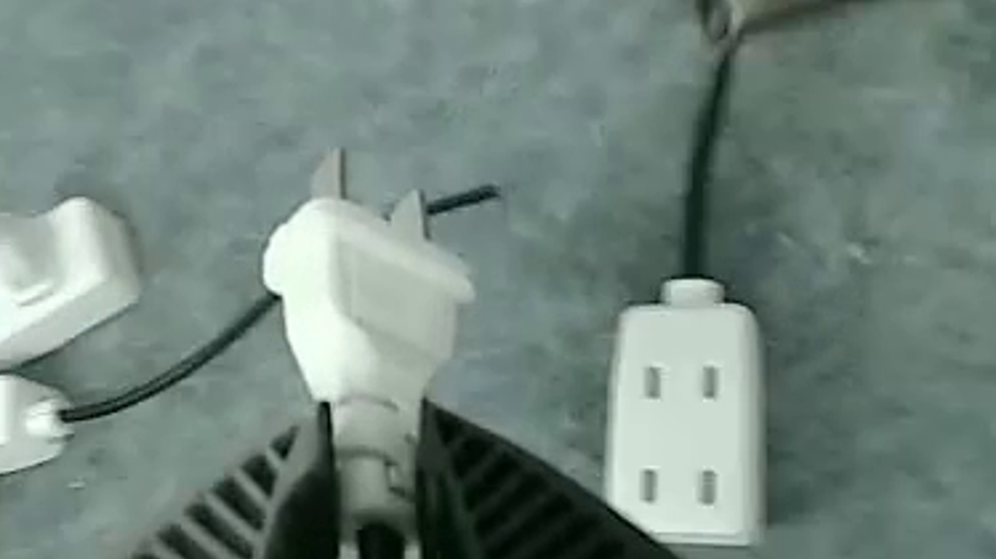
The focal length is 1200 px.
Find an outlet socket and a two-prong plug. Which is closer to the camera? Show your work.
Outlet socket: pixel (688, 421), depth: about 24.9 cm
Two-prong plug: pixel (366, 291), depth: about 13.7 cm
Comparison: 13.7 < 24.9
Closer to the camera: two-prong plug
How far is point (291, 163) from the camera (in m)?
0.333
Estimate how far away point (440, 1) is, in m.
0.334
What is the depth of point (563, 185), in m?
0.299
